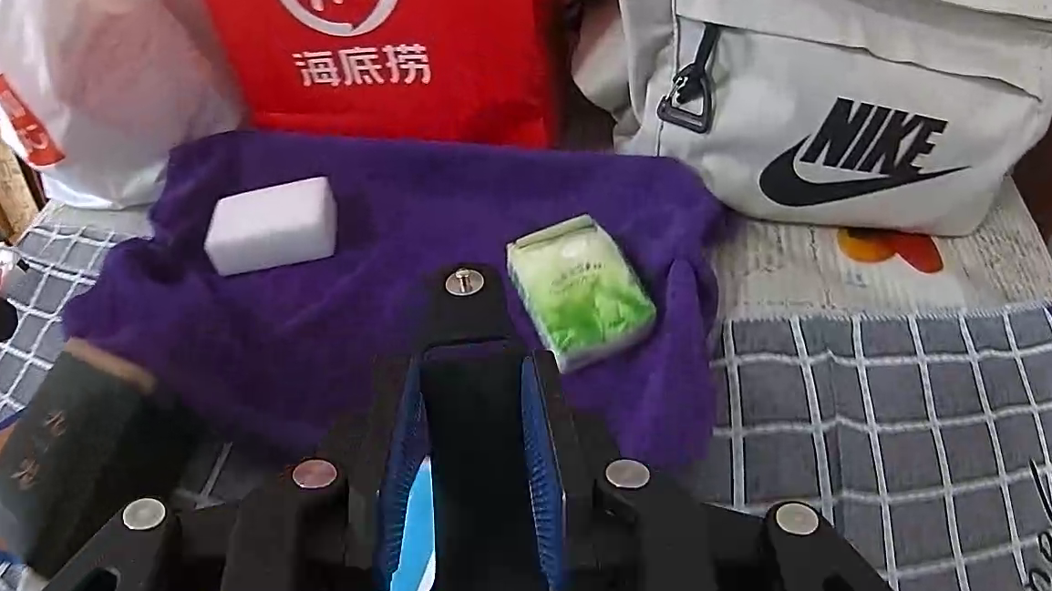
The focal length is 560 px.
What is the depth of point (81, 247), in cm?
39.3
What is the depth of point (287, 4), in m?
0.32
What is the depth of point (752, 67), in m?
0.27
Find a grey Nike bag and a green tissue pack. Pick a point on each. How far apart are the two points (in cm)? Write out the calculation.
Grey Nike bag: pixel (826, 87), depth ≈ 25.3 cm
Green tissue pack: pixel (588, 305), depth ≈ 26.8 cm
Gap across the image ≈ 17.5 cm
Depth gap = 26.8 - 25.3 = 1.5 cm
Distance = √(gap across the image² + depth gap²) = √(17.5² + 1.5²) = 17.6 cm
